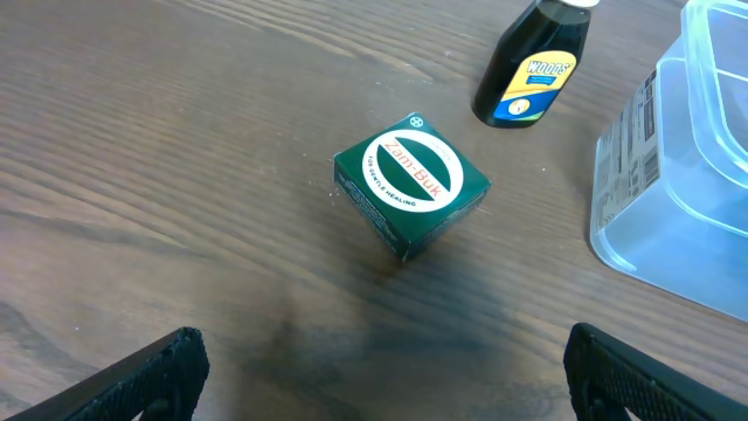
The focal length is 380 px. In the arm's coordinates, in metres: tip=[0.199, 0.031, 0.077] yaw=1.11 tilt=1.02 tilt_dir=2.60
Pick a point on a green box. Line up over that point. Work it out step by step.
Green box: pixel (408, 181)
Where the gripper would land: (346, 391)
Error right in the picture ≈ 0.027 m
Error up in the picture ≈ 0.099 m
Picture right, in the arm's axes = (cos(yaw), sin(yaw)) = (cos(1.11), sin(1.11)) = (0.445, 0.896)
Picture up, in the arm's axes = (-sin(yaw), cos(yaw)) = (-0.896, 0.445)
Move = error right * picture right + error up * picture up = 0.027 * (0.445, 0.896) + 0.099 * (-0.896, 0.445) = (-0.077, 0.068) m
Goal = tip + move = (0.199, 0.031) + (-0.077, 0.068) = (0.122, 0.099) m
Distance to move = sqrt((-0.077)^2 + 0.068^2) = 0.103 m
Lined up already (within 0.02 m)? 0.103 >= 0.02, so no
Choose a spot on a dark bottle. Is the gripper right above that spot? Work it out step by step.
Dark bottle: pixel (527, 70)
Where the gripper would land: (346, 391)
Error right in the picture ≈ 0.097 m
Error up in the picture ≈ 0.171 m
Picture right, in the arm's axes = (cos(yaw), sin(yaw)) = (cos(1.11), sin(1.11)) = (0.445, 0.896)
Picture up, in the arm's axes = (-sin(yaw), cos(yaw)) = (-0.896, 0.445)
Move = error right * picture right + error up * picture up = 0.097 * (0.445, 0.896) + 0.171 * (-0.896, 0.445) = (-0.110, 0.163) m
Goal = tip + move = (0.199, 0.031) + (-0.110, 0.163) = (0.089, 0.194) m
Distance to move = sqrt((-0.110)^2 + 0.163^2) = 0.197 m
Lined up (within 0.02 m)? 0.197 >= 0.02, so no
